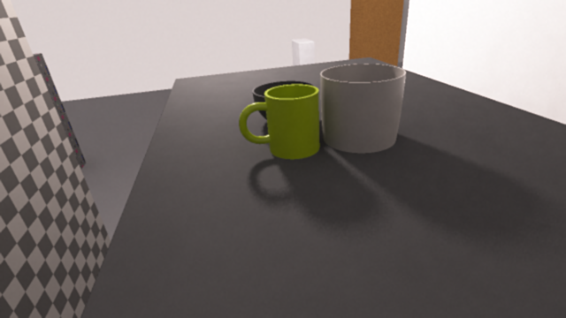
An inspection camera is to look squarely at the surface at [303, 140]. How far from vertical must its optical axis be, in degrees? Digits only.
90
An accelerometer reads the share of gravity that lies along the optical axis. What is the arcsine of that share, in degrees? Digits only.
27
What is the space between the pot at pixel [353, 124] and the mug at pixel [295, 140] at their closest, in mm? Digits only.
7
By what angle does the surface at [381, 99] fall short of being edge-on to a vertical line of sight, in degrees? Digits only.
0
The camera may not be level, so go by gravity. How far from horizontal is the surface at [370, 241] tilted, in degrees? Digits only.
0
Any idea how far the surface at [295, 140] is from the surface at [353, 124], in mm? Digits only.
72
